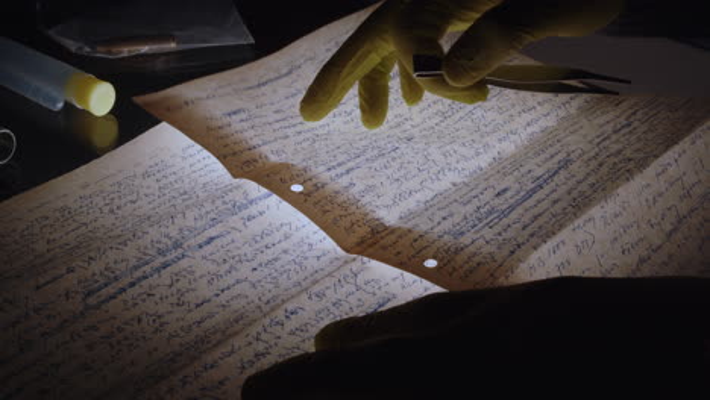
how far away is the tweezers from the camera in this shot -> approx. 511mm
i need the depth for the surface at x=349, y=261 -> approx. 471mm
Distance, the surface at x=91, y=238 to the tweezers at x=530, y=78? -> approx. 250mm
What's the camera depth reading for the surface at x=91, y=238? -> approx. 476mm
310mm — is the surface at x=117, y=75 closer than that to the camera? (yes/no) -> no
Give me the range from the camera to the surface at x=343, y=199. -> approx. 503mm
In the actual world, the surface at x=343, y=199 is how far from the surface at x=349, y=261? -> approx. 46mm
